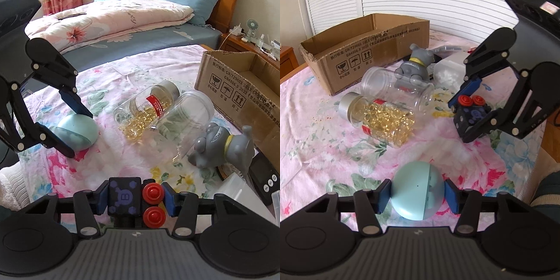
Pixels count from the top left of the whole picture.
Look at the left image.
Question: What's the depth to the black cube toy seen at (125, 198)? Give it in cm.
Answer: The black cube toy seen at (125, 198) has a depth from the camera of 12.3 cm.

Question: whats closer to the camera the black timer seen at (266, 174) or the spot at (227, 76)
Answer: In the depth comparison of the black timer seen at (266, 174) and the spot at (227, 76), the closer one is the black timer seen at (266, 174).

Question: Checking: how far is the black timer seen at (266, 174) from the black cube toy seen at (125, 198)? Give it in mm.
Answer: distance from the black timer seen at (266, 174) to the black cube toy seen at (125, 198) is roughly 197 mm

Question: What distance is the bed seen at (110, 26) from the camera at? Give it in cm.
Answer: From where the picture was taken, the bed seen at (110, 26) is about 57.8 cm away.

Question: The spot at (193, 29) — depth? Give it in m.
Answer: The distance from the camera to the spot at (193, 29) is 0.824 m.

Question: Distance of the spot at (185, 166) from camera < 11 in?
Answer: Yes.

